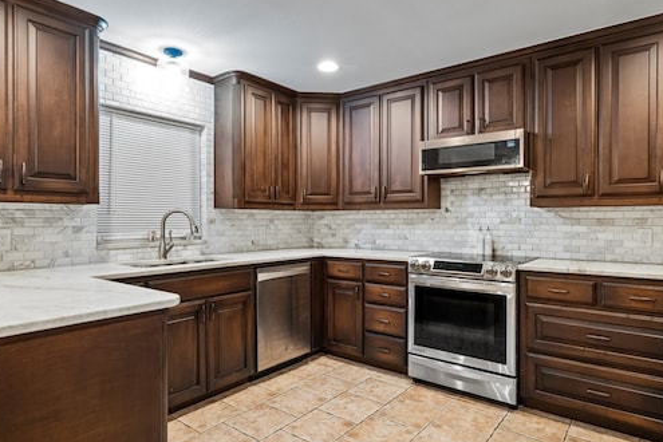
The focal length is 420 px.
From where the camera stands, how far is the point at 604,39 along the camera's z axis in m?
2.87

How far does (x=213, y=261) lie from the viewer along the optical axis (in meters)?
3.01

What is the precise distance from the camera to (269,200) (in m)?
3.87

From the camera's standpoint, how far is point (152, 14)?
255 cm

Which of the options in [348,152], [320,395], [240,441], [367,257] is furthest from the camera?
[348,152]

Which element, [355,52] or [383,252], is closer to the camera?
[355,52]

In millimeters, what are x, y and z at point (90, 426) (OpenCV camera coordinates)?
(-783, 668, 1344)

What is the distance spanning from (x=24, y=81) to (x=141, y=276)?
1.24 metres

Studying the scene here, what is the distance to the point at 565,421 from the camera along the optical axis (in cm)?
264

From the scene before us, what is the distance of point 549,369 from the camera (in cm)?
271

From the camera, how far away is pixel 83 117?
2517 millimetres

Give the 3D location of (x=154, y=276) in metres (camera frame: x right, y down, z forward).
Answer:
(-1.08, 0.34, 2.53)

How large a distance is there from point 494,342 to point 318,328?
4.98 ft

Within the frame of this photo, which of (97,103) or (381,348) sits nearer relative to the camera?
(97,103)

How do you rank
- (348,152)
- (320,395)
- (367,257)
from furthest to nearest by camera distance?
1. (348,152)
2. (367,257)
3. (320,395)

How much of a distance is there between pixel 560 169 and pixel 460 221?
3.14 ft

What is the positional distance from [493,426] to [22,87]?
3.33 m

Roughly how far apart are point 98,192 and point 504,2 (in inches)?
106

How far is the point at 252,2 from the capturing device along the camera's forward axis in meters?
2.44

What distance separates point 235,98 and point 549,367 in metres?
3.12

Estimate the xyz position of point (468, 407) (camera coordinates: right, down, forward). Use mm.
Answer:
(914, 1254, 2832)

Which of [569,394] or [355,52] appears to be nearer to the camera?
[569,394]

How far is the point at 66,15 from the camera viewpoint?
245 centimetres
